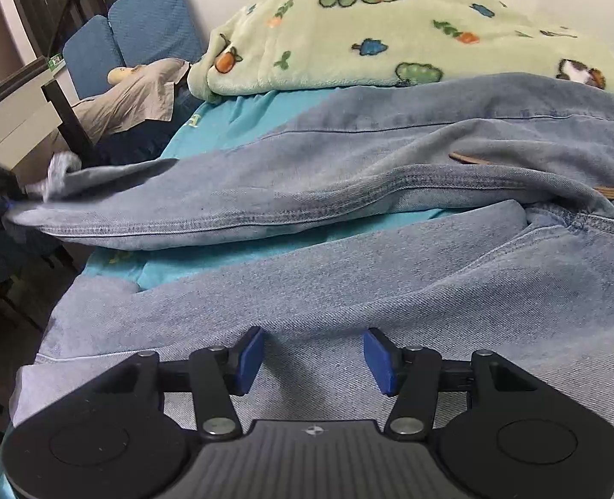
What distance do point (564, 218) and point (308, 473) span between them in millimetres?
233

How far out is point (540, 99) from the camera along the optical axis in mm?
274

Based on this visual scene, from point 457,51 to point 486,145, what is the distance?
0.26 metres

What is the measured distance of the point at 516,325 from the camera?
14.2 centimetres

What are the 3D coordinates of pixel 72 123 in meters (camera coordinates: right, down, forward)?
(-0.576, -0.310, 0.585)

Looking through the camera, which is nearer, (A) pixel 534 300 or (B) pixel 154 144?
(A) pixel 534 300

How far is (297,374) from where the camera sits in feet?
0.51

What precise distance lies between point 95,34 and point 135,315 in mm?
1344

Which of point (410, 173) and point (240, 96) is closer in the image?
point (410, 173)

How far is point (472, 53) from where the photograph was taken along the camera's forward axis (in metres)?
0.37

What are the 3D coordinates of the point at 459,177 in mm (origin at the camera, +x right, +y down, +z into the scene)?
(112, -54, 214)

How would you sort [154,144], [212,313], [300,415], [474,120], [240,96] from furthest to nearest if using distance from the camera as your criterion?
[154,144]
[240,96]
[474,120]
[212,313]
[300,415]

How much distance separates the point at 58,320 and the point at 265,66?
0.52 meters

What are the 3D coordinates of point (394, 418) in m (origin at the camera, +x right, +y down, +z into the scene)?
(0.018, 0.036, 0.059)

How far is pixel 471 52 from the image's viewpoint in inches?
14.79

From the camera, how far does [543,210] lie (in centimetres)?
18.7

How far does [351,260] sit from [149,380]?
14.7 cm

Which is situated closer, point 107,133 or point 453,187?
point 453,187

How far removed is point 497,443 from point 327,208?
0.587ft

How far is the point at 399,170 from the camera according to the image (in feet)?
0.76

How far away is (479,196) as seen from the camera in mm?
207

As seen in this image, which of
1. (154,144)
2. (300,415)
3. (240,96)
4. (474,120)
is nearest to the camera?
(300,415)

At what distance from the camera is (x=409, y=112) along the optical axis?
310mm
